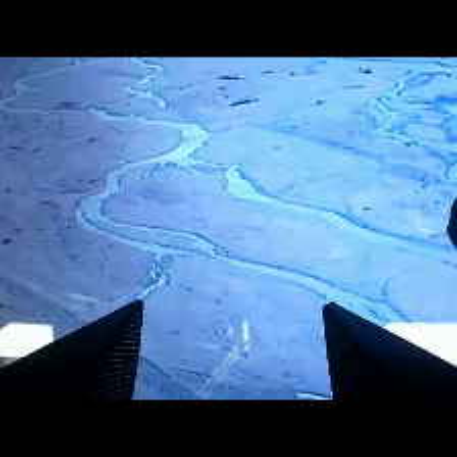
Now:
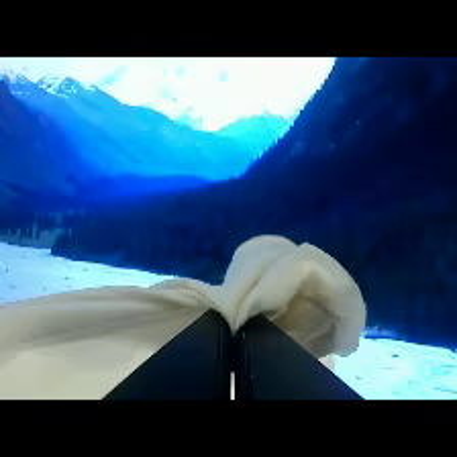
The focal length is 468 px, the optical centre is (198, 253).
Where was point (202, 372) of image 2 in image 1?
on the gripper
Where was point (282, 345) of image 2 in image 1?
on the gripper
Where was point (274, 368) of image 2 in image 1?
on the gripper
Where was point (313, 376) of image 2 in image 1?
on the gripper
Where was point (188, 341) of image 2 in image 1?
on the gripper
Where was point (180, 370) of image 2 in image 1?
on the gripper
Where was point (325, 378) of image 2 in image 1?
on the gripper
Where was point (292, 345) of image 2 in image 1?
on the gripper
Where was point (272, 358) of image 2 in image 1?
on the gripper
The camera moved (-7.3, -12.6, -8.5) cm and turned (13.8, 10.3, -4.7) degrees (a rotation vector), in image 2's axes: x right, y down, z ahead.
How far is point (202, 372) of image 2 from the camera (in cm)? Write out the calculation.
In image 1: it moves with the camera, so can't triangulate
Estimated depth ≈ 11.9 cm
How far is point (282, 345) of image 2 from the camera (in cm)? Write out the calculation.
In image 1: it moves with the camera, so can't triangulate
Estimated depth ≈ 13.2 cm
